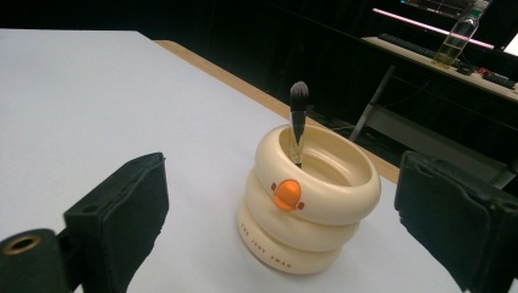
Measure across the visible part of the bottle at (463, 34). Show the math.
Actual size ≈ 7.4 cm
Edges: (453, 28), (469, 39)
Apparent size = √((469 - 453)² + (39 - 28)²) = 19 px
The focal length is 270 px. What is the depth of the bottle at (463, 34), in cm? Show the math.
Depth = focal length × actual size / apparent size = 270 × 7.4 / 19 = 105.2 cm
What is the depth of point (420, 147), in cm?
157.5
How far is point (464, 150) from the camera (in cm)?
144.7
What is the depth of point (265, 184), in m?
0.195
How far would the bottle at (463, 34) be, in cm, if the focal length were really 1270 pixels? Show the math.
Depth = focal length × actual size / apparent size = 1270 × 7.4 / 19 = 494.6 cm
